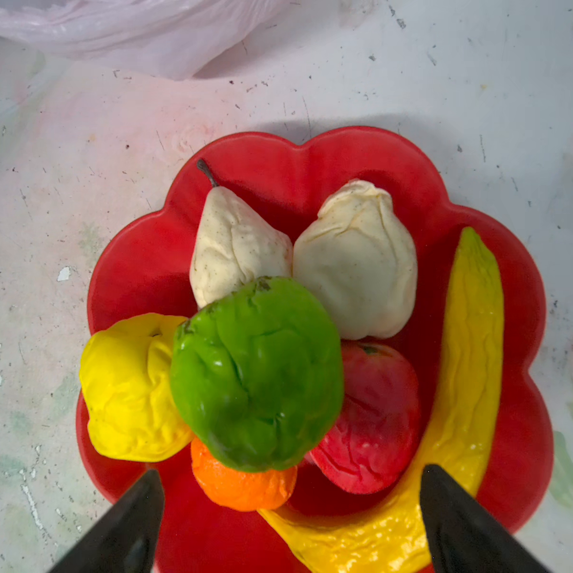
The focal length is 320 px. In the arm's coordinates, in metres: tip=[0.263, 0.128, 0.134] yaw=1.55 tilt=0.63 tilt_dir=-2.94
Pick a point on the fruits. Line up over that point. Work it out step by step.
Fruits: pixel (258, 373)
Where the gripper would land: (293, 454)
Offset right in the image ≈ -0.011 m
Offset up in the image ≈ 0.027 m
Image right, in the arm's axes = (cos(yaw), sin(yaw)) = (cos(1.55), sin(1.55)) = (0.021, 1.000)
Image up, in the arm's axes = (-sin(yaw), cos(yaw)) = (-1.000, 0.021)
Move = offset right × image right + offset up × image up = -0.011 × (0.021, 1.000) + 0.027 × (-1.000, 0.021) = (-0.027, -0.010) m
Goal = tip + move = (0.263, 0.128) + (-0.027, -0.010) = (0.236, 0.118) m
Length of the move = √((-0.027)² + (-0.010)²) = 0.029 m
Already lined up (within 0.02 m)? 0.029 ≥ 0.02, so no
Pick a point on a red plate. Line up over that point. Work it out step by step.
Red plate: pixel (139, 257)
Where the gripper would land: (293, 454)
Offset right in the image ≈ -0.105 m
Offset up in the image ≈ 0.086 m
Image right, in the arm's axes = (cos(yaw), sin(yaw)) = (cos(1.55), sin(1.55)) = (0.021, 1.000)
Image up, in the arm's axes = (-sin(yaw), cos(yaw)) = (-1.000, 0.021)
Move = offset right × image right + offset up × image up = -0.105 × (0.021, 1.000) + 0.086 × (-1.000, 0.021) = (-0.088, -0.103) m
Goal = tip + move = (0.263, 0.128) + (-0.088, -0.103) = (0.175, 0.025) m
Length of the move = √((-0.088)² + (-0.103)²) = 0.135 m
Already lined up (within 0.02 m)? 0.135 ≥ 0.02, so no
